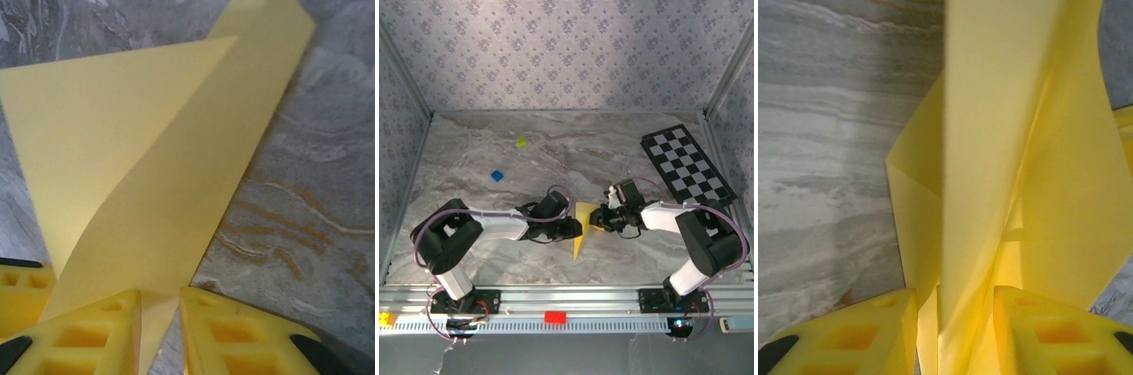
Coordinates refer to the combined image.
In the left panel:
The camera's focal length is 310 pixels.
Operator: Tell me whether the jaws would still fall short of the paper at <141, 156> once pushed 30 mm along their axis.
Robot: no
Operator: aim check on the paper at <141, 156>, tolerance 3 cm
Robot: no
